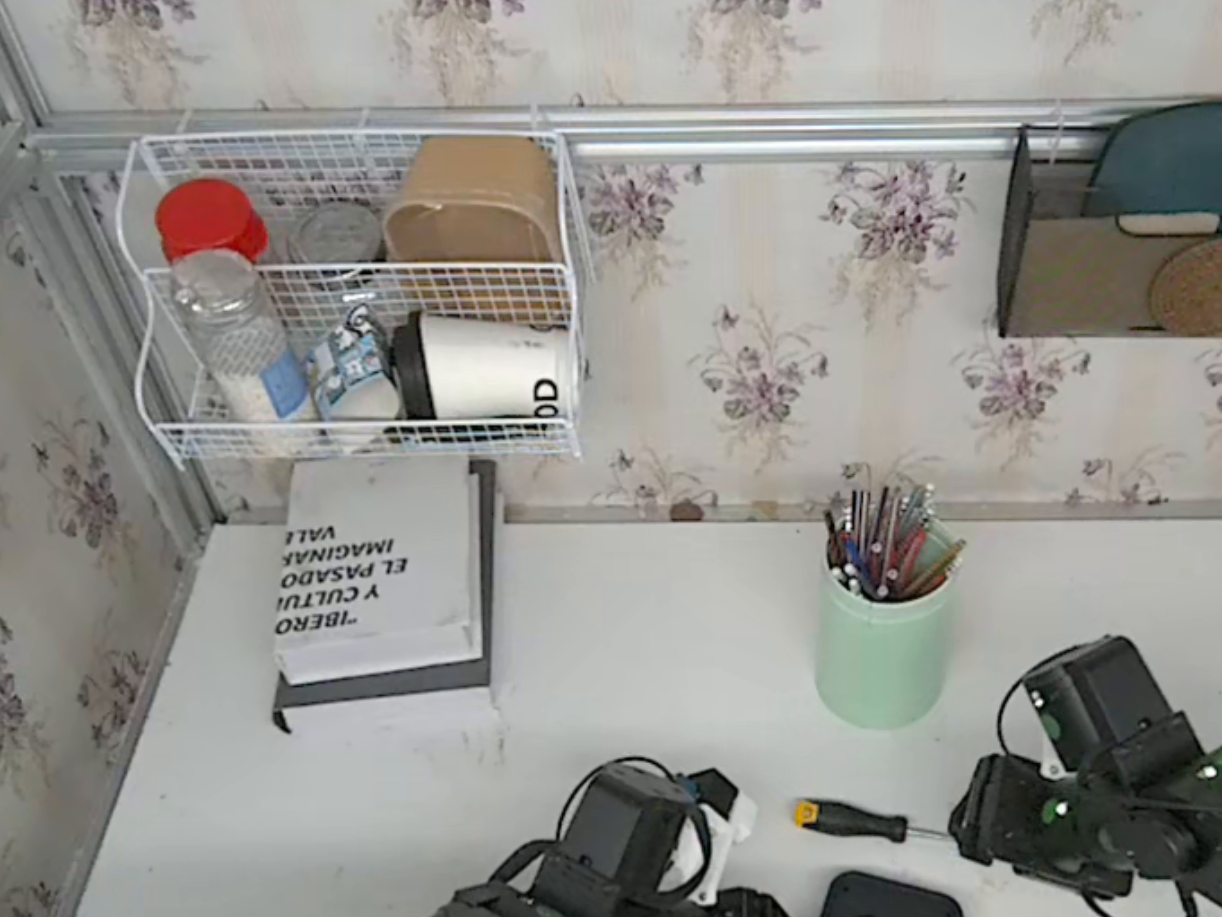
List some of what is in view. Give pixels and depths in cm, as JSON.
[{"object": "red lidded jar", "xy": [194, 212], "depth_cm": 93.9}, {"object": "grey book underneath", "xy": [410, 681], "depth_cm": 105.9}, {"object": "coloured pencils bundle", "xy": [883, 544], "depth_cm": 101.6}, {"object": "round cork coaster", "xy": [1215, 286], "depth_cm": 99.2}, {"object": "white wire basket", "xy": [354, 295], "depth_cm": 95.3}, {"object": "white book", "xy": [381, 569], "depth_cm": 107.4}]
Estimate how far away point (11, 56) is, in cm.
91.8
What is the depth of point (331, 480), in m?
1.144
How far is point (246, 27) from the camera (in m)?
0.936
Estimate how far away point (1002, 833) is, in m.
0.785
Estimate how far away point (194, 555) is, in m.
1.231
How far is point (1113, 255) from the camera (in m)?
0.962
